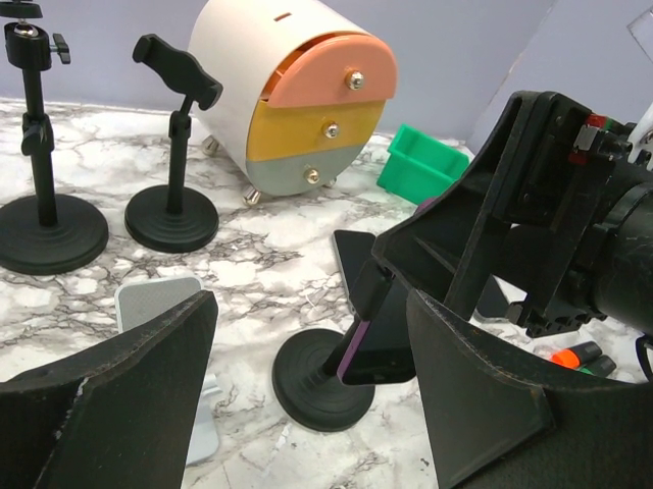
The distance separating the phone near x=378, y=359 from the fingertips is 153 millimeters.
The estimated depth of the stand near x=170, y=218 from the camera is 490 millimeters.
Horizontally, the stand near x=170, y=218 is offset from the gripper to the left.
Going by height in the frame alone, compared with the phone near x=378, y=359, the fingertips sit higher.
